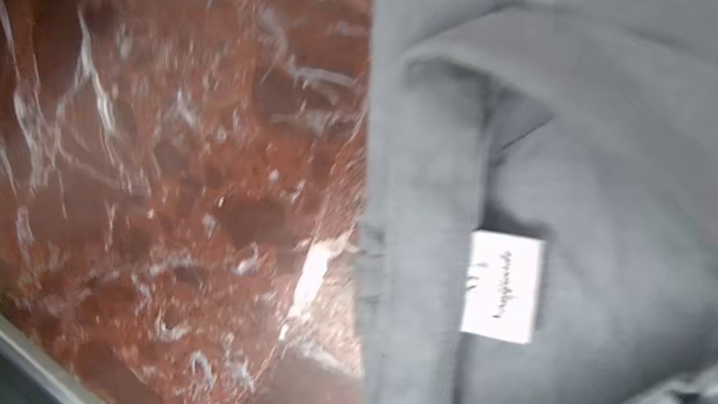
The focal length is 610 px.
(1) For a two-finger grasp, how wide is the small sticker at x=501, y=258?
Solution: 0.023 metres
(2) Checking: how far is the small sticker at x=501, y=258 from my camera right now?
Solution: 0.203 metres
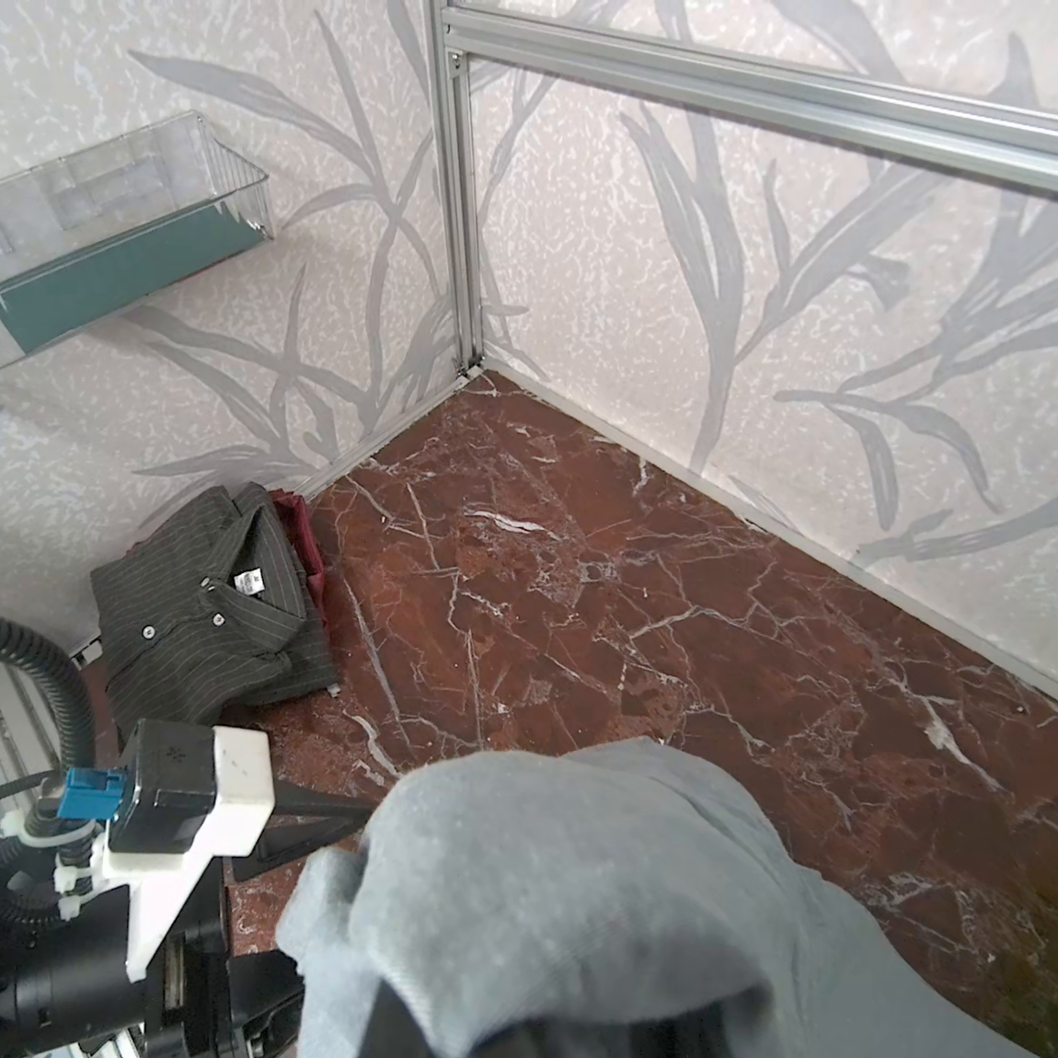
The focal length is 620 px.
(3) For a two-finger grasp, how wide is the pinstriped shirt at x=205, y=646?
Solution: 0.224 metres
(4) Checking: how far is the pinstriped shirt at x=205, y=646 from my camera right now?
Solution: 0.619 metres
